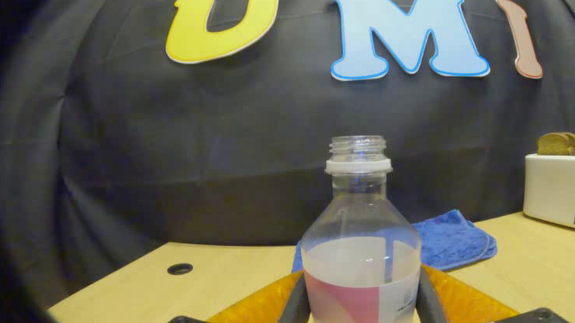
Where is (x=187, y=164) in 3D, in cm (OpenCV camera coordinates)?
(-23.2, 0.8, 53.6)

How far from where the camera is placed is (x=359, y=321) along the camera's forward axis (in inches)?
3.62

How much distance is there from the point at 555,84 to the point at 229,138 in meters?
0.907

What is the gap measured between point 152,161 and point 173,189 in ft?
0.316

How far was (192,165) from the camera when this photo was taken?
53.4 centimetres

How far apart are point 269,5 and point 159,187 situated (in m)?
0.555

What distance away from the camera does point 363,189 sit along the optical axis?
0.107 metres

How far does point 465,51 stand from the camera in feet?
1.343

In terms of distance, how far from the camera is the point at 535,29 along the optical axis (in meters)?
0.354

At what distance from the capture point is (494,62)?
15.63 inches

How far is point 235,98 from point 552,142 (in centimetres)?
69.7

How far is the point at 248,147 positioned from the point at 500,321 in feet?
1.628

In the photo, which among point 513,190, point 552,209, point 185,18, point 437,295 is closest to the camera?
point 437,295

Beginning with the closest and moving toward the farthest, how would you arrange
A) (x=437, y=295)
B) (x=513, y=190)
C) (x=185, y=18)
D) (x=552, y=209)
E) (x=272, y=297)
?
(x=437, y=295)
(x=272, y=297)
(x=552, y=209)
(x=513, y=190)
(x=185, y=18)

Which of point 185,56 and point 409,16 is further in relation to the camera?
point 185,56

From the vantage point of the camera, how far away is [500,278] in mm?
215

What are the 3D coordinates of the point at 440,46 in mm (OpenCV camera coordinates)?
(322, -304, 421)

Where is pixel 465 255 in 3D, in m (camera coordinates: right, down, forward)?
(0.272, 0.177, 0.292)

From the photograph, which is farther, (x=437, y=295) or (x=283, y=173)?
(x=283, y=173)

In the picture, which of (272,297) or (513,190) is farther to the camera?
(513,190)

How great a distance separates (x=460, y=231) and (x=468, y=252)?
0.078m

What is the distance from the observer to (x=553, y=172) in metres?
0.277

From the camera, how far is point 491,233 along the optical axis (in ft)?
1.192
